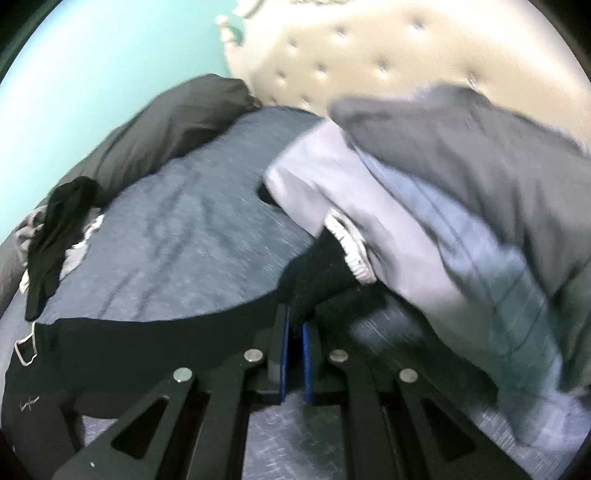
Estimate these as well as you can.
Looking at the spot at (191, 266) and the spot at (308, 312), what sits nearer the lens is the spot at (308, 312).
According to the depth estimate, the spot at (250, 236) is 28.6 centimeters from the camera.
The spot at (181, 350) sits 17.1 centimeters from the camera.
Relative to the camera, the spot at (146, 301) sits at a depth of 24.1 centimeters.
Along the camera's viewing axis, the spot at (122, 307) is 24.0 centimeters out.
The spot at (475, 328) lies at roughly 6.4 centimeters from the camera.
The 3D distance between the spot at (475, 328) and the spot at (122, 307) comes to 35.5 centimeters.
